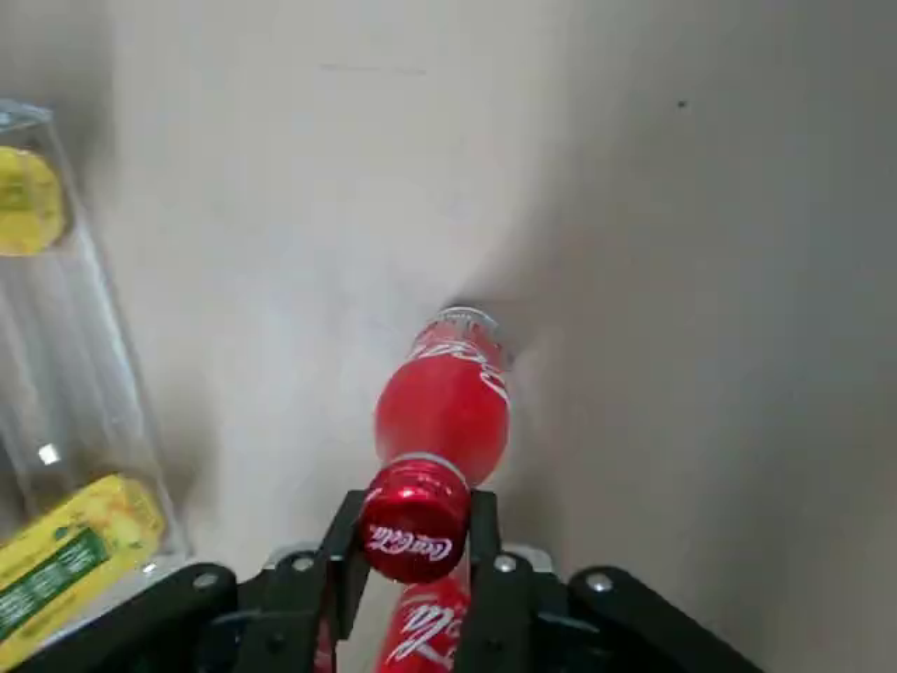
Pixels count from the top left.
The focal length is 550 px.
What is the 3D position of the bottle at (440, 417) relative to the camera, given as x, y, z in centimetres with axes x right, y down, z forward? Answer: (-0.3, 2.2, 16.8)
